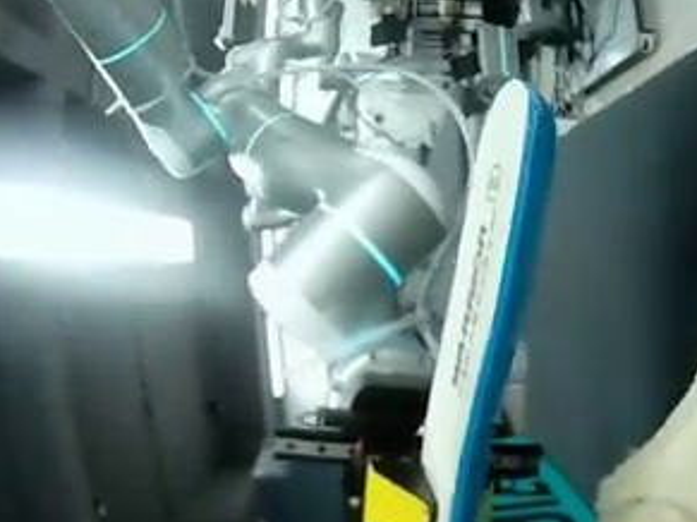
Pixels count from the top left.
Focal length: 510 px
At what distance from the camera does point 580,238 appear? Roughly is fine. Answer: 0.46 metres.
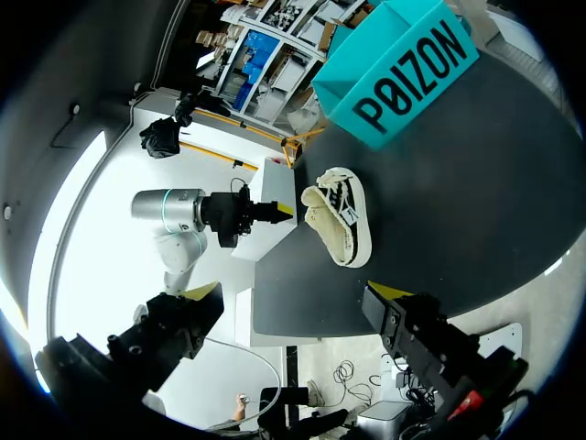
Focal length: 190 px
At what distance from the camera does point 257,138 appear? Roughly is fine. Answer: 2.34 metres.
